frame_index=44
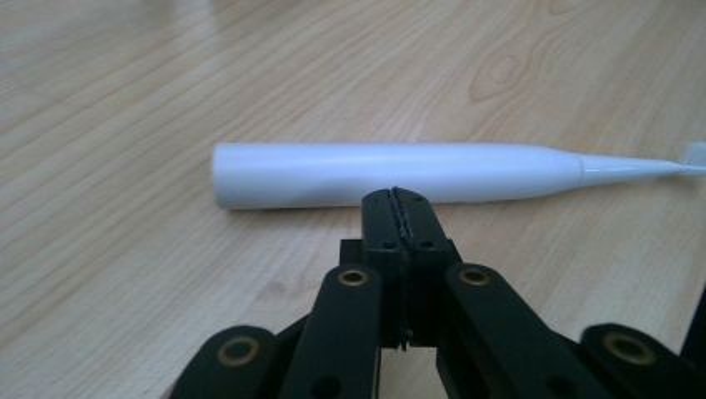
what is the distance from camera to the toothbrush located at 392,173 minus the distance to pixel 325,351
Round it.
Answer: 9 centimetres
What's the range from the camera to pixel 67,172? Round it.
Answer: 14 centimetres
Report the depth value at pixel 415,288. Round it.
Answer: 8 centimetres
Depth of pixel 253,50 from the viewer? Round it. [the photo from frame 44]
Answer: 18 centimetres
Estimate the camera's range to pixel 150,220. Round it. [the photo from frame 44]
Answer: 14 centimetres
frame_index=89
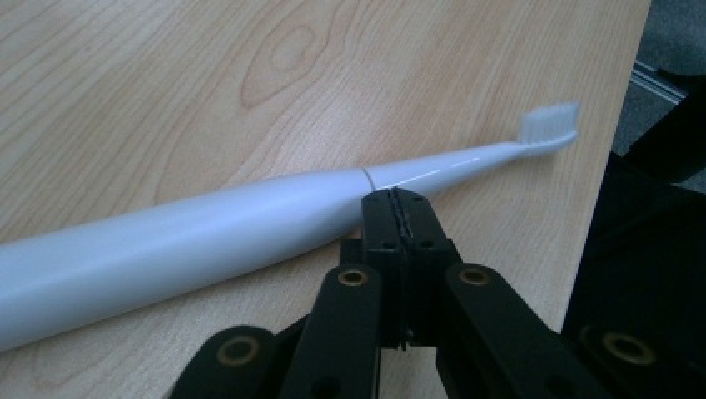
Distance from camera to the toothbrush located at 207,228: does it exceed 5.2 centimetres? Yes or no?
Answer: Yes
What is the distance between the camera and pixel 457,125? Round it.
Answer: 14 centimetres
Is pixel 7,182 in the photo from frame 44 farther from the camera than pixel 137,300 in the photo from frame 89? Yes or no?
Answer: Yes
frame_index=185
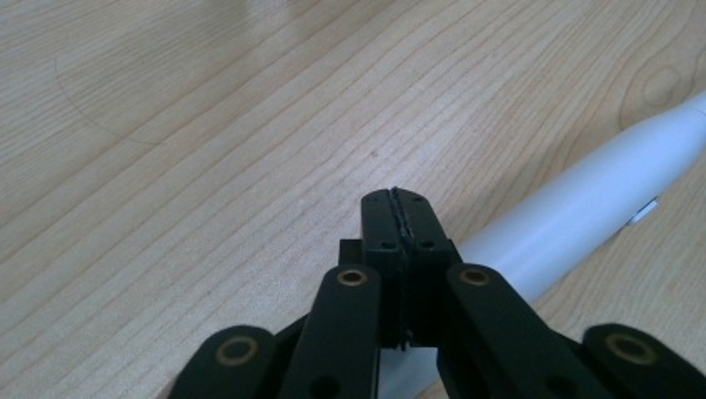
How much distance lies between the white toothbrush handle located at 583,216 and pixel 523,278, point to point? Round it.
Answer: 4 centimetres
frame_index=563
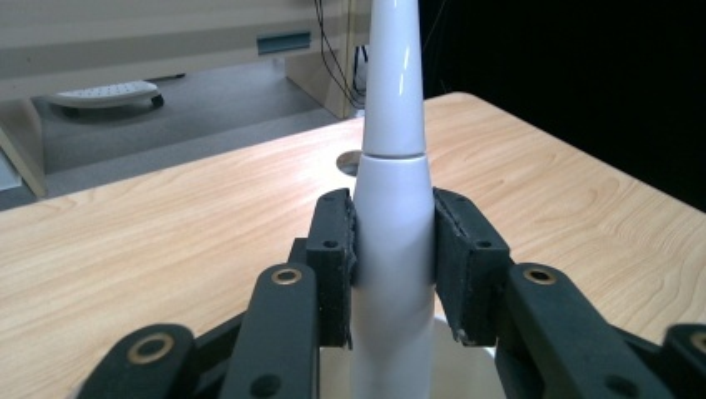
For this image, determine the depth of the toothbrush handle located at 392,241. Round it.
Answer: 9 centimetres
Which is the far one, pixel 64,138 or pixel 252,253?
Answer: Pixel 64,138
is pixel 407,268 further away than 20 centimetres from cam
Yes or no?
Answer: No
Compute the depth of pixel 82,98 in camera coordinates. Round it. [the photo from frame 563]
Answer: 146 centimetres
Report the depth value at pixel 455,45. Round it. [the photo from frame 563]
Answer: 130 centimetres
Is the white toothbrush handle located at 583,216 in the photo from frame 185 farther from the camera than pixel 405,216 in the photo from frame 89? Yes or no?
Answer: Yes
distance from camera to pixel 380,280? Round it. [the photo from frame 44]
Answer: 7 centimetres
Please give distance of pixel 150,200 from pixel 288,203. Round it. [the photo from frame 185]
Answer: 5 centimetres
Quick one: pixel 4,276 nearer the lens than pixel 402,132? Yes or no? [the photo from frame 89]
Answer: Yes
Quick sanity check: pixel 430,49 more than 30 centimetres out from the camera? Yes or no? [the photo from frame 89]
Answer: No
